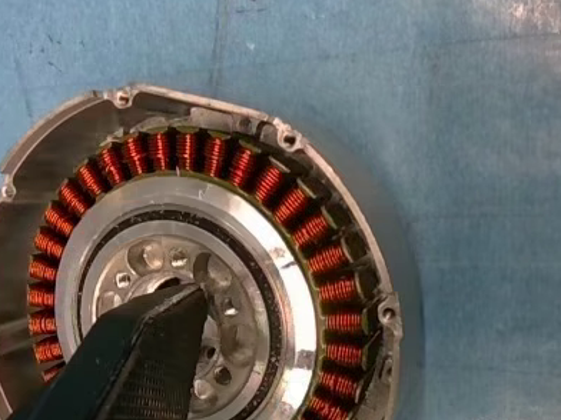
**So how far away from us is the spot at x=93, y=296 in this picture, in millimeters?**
About 128 mm

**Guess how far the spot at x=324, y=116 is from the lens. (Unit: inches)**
About 5.2 in

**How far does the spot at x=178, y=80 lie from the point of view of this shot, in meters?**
About 0.152 m

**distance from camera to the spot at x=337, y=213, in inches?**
About 4.5 in

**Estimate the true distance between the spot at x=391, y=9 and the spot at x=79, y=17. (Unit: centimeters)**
About 8.9 cm

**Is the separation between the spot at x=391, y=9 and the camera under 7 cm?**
No

